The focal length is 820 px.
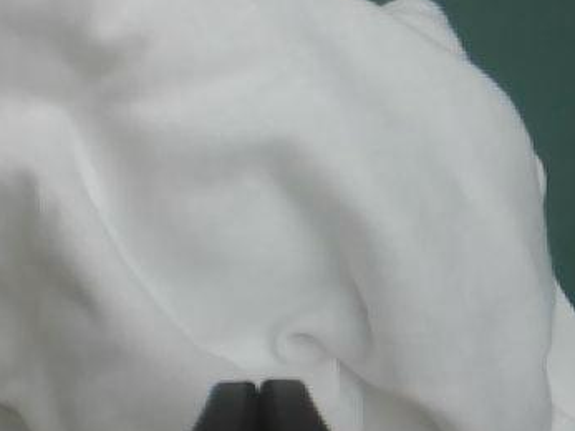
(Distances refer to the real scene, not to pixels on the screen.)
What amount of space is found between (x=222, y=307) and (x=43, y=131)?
55 mm

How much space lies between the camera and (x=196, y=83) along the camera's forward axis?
0.567ft

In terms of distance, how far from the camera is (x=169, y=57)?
0.567 ft

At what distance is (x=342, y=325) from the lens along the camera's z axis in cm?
18.2

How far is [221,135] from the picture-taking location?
171mm

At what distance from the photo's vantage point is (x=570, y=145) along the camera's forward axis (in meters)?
0.226

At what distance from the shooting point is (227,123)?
0.561 feet

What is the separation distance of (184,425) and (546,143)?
0.408 feet

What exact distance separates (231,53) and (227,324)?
0.059 metres

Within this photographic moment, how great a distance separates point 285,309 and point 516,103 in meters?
0.092

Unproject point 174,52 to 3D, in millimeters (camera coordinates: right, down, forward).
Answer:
(-24, -35, 173)

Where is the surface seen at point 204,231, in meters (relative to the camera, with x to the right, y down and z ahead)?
(-0.018, 0.003, 0.174)

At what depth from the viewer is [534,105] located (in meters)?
0.225

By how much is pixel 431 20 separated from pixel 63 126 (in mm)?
100

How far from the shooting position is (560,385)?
9.01 inches

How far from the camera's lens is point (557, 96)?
225 millimetres

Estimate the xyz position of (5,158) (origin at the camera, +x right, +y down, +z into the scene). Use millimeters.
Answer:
(-61, -12, 175)
